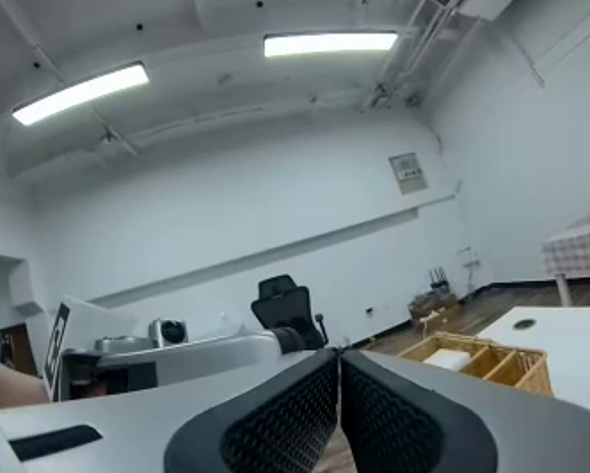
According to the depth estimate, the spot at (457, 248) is 3.21 metres from the camera.
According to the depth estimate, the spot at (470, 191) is 3.03 metres from the camera.
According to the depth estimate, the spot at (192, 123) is 2.75 metres from the camera.
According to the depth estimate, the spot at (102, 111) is 2.45 metres from the camera.
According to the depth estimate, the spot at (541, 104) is 1.71 metres from the camera.
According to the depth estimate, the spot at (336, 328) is 3.02 metres from the camera.
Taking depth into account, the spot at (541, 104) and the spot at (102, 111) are 4.45 metres apart.
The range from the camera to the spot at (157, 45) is 1.92 metres.
